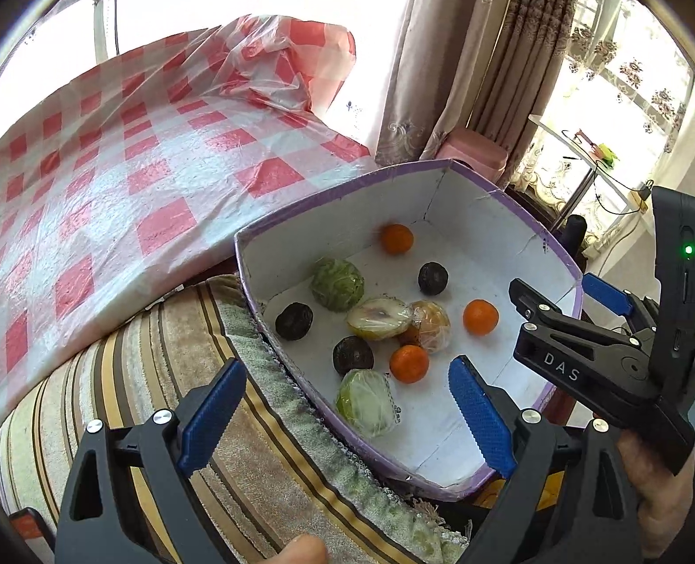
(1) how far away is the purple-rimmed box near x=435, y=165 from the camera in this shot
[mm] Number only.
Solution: 316
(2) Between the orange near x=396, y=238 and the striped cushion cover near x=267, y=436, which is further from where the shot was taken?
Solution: orange
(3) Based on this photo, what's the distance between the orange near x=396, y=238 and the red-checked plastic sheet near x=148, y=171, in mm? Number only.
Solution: 330
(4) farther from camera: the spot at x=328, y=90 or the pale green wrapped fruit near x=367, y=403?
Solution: spot at x=328, y=90
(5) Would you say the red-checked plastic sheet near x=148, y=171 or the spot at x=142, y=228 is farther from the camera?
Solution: red-checked plastic sheet near x=148, y=171
